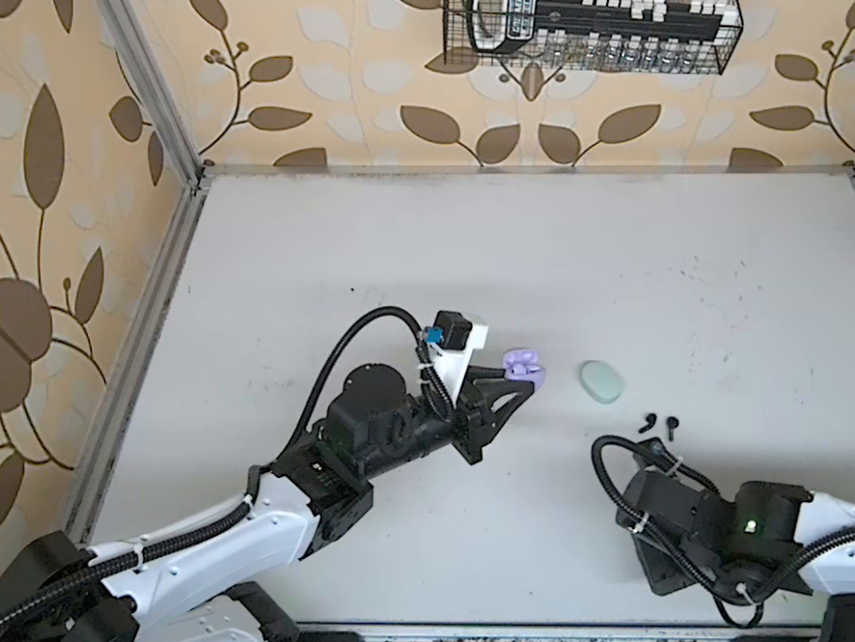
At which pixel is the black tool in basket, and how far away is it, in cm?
(508, 8), 84.8 cm
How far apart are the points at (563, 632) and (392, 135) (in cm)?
78.0
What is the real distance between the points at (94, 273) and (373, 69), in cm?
49.7
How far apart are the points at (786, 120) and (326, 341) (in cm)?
85.2
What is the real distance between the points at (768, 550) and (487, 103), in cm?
78.9
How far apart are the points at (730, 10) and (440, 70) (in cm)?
44.7
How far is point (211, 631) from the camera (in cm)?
59.4
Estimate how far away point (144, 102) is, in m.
1.123
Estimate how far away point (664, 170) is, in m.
1.235
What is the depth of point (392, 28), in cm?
103.4
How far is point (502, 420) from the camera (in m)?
0.742
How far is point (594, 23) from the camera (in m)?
0.859
